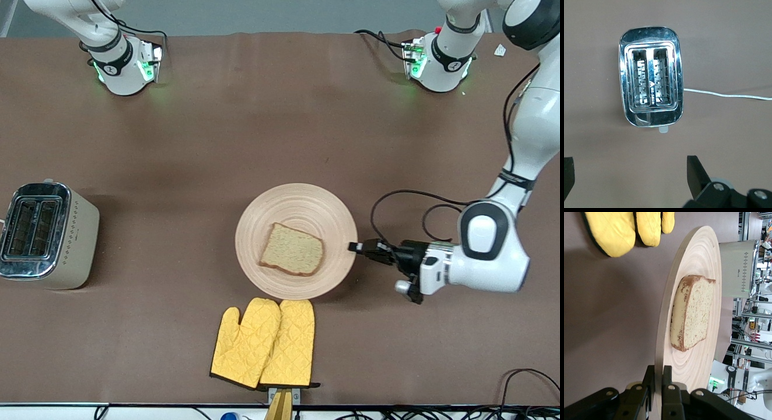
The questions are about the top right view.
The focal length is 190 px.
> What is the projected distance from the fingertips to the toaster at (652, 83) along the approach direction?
The toaster at (652, 83) is 0.318 m ahead.
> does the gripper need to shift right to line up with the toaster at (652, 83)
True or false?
True
